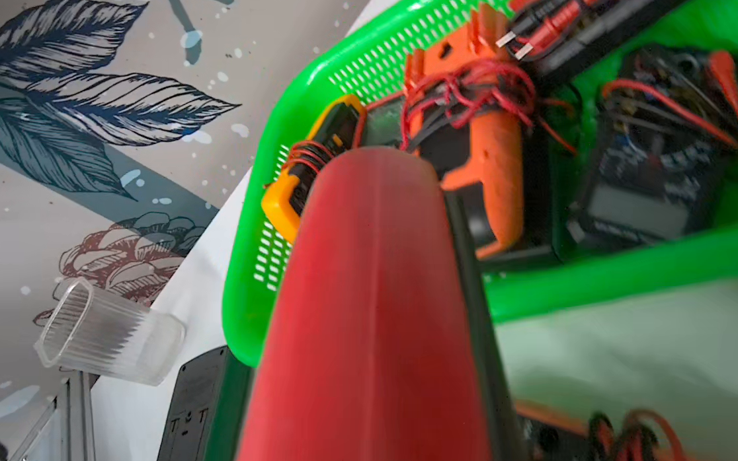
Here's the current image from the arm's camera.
Operator: Let me know the depth of the point at (704, 34). Answer in millimetres. Roughly is fine. Reply in plain English.
Robot: Its depth is about 240 millimetres.
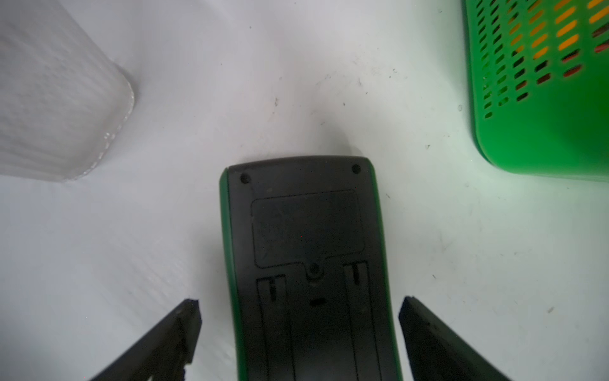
Operator: Let me know the depth of the point at (265, 24). Answer in millimetres. Roughly is fine. Reply in plain English.
Robot: Its depth is about 149 millimetres.
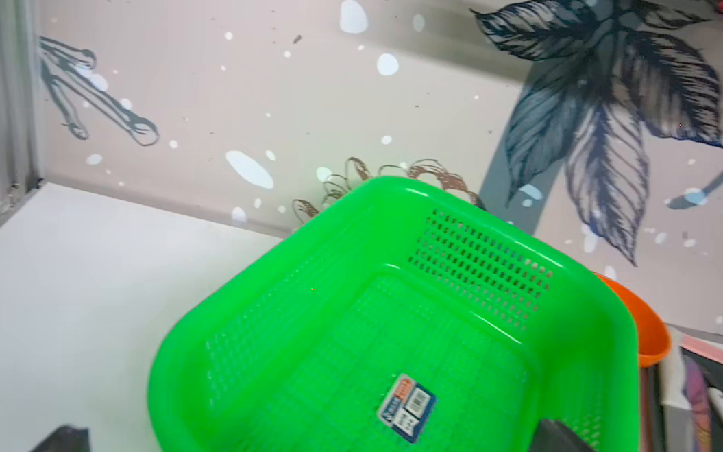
Operator: Let me know the depth of the point at (193, 276). Answer in millimetres. Roughly is fine. Reply in plain English.
Robot: Its depth is about 451 millimetres.
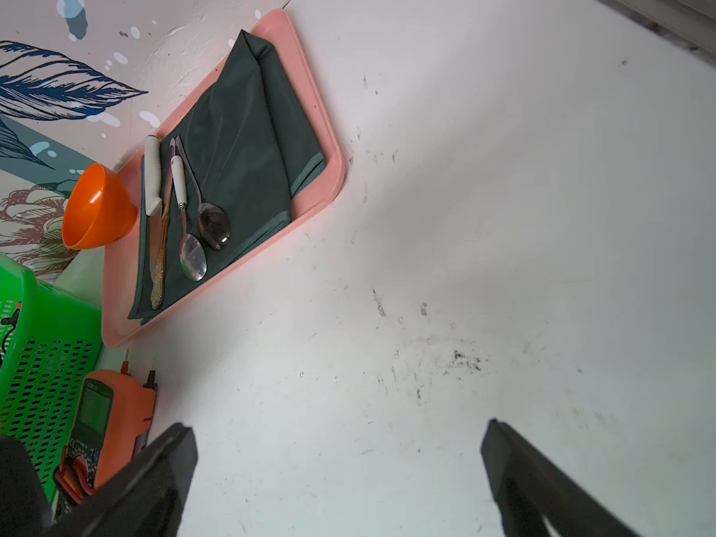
Operator: Let me know the depth of the point at (323, 238). Answer in millimetres. Roughly is fine. Reply in plain English.
Robot: Its depth is about 260 millimetres.
